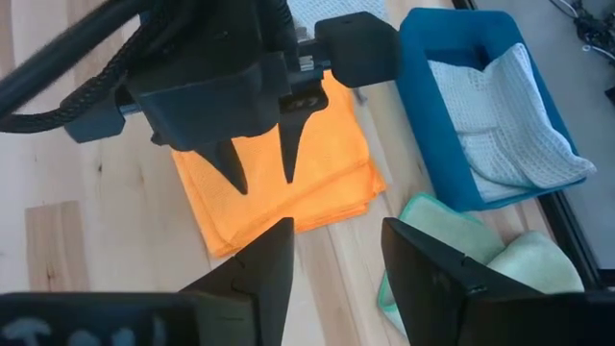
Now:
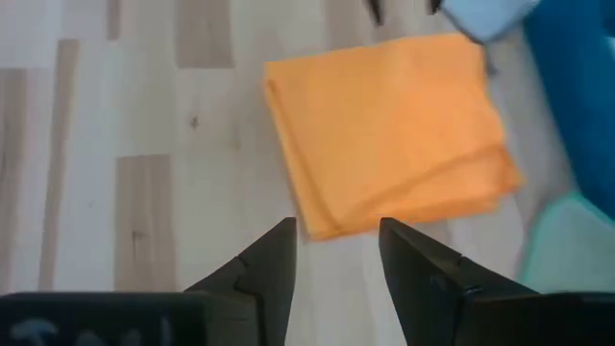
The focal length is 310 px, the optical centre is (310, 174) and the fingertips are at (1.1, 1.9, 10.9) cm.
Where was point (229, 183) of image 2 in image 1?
[136, 218]
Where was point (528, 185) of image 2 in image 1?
[393, 186]
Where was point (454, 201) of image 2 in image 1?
[330, 209]
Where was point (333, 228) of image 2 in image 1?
[227, 246]
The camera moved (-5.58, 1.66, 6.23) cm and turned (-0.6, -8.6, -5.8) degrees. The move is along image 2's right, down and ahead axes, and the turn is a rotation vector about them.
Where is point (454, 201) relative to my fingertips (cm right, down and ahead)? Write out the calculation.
Same point in image 1: (330, 209)
Lens distortion: small
With the camera's turn undone = (330, 209) rotated by (0.6, 8.6, 5.8) degrees = (374, 211)
Shift in x = 374 - 454 = -80 px
Pixels from centre = 374 - 310 = 64 px
Depth = (focal length * move right - pixels from centre * move ahead) / shift = (310 * (-5.58) - 64 * 6.23) / (-80) = (-1729.8 - 398.72) / (-80) = -2128.52 / (-80) = 26.6 cm
Right of the camera = (x - centre x) * depth / focal length = (454 - 310) * 26.6 / 310 = 12.4 cm
Down from the camera = (y - centre y) * depth / focal length = (201 - 174) * 26.6 / 310 = 2.3 cm
From the fingertips = (right, down, depth) - fingertips = (12.4, 2.3, 26.6) - (1.1, 1.9, 10.9) = (11.3, 0.4, 15.7) cm
Would the fingertips close on that exact spot? no
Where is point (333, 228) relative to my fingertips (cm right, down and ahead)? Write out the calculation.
Same point in image 1: (227, 246)
Lens distortion: small
With the camera's turn undone = (227, 246) rotated by (0.6, 8.6, 5.8) degrees = (269, 234)
Shift in x = 269 - 333 = -64 px
Pixels from centre = 269 - 310 = -41 px
Depth = (focal length * move right - pixels from centre * move ahead) / shift = (310 * (-5.58) - (-41) * 6.23) / (-64) = (-1729.8 - (-255.43)) / (-64) = -1474.37 / (-64) = 23.0 cm
Right of the camera = (x - centre x) * depth / focal length = (333 - 310) * 23.0 / 310 = 1.7 cm
Down from the camera = (y - centre y) * depth / focal length = (228 - 174) * 23.0 / 310 = 4.0 cm
From the fingertips = (right, down, depth) - fingertips = (1.7, 4.0, 23.0) - (1.1, 1.9, 10.9) = (0.6, 2.1, 12.1) cm
Would the fingertips close on that exact spot? no
